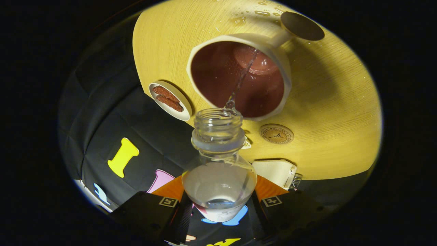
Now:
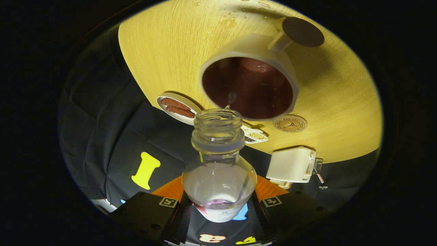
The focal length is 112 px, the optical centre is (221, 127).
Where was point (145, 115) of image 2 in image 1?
[135, 101]
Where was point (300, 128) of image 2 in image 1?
[286, 141]
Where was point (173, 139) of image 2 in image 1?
[156, 130]
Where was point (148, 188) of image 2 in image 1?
[122, 176]
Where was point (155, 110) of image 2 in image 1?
[145, 97]
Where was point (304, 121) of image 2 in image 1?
[291, 134]
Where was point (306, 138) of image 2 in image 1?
[289, 151]
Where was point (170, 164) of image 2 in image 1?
[149, 155]
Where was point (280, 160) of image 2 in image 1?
[260, 170]
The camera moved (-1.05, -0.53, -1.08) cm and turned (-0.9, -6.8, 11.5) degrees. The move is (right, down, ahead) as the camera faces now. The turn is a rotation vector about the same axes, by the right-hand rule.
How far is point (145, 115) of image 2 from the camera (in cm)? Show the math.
Match in image 1: (135, 101)
Lens distortion: too large to triangulate
Depth by eye ≈ 71.6 cm
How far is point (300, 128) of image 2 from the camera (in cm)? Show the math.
Match in image 1: (286, 141)
Lens distortion: too large to triangulate
Depth by eye ≈ 26.6 cm
